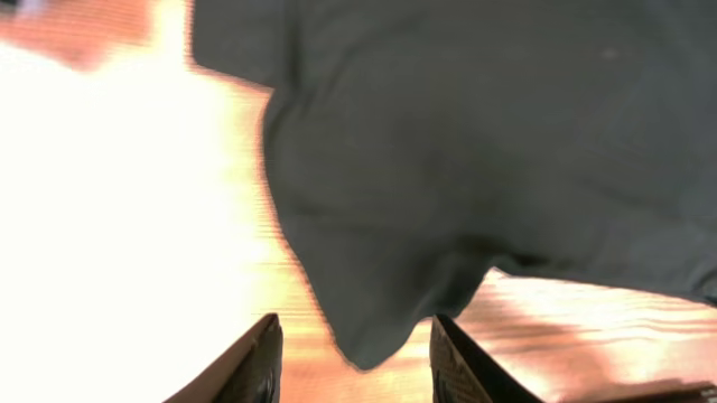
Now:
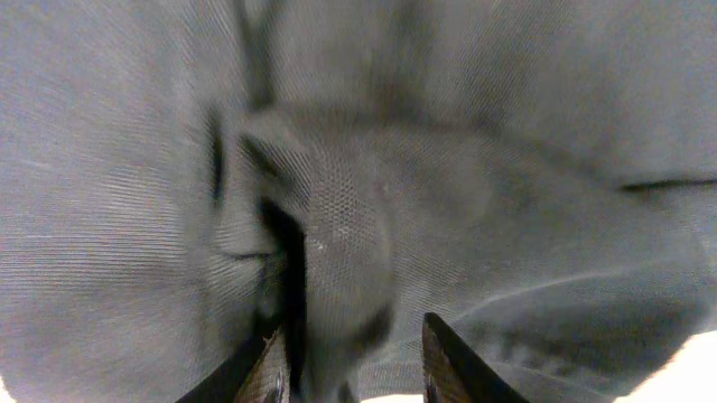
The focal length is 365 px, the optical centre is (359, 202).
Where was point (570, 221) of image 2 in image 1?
[429, 170]
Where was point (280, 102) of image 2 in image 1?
[314, 112]
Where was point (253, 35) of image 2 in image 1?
[307, 90]
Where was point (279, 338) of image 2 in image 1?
on the gripper
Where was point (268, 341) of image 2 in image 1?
on the gripper
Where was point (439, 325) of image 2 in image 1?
on the gripper
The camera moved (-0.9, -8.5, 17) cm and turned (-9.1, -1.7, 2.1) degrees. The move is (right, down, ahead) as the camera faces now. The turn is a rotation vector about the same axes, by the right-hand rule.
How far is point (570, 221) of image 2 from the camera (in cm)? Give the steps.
Match in image 1: (429, 170)
Lens distortion: small
Without the rotation = (429, 170) rotated by (9.1, 1.7, -2.1) degrees = (440, 107)
Disparity in x = 440 - 570 = -130 px
Pixels from centre = 440 - 359 = 81 px
Depth = (focal length * move right - pixels from centre * move ahead) / disparity = (365 * (-0.9) - 81 * 17) / (-130) = (-328.5 - 1377) / (-130) = -1705.5 / (-130) = 13.1 cm
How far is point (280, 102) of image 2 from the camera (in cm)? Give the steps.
Match in image 1: (314, 112)
Lens distortion: small
Without the rotation = (314, 112) rotated by (9.1, 1.7, -2.1) degrees = (318, 50)
Disparity in y = 50 - 102 = -52 px
Pixels from centre = 50 - 202 = -152 px
Depth = (focal length * move down - pixels from centre * move ahead) / disparity = (365 * (-8.5) - (-152) * 17) / (-52) = (-3102.5 - (-2584)) / (-52) = -518.5 / (-52) = 10.0 cm
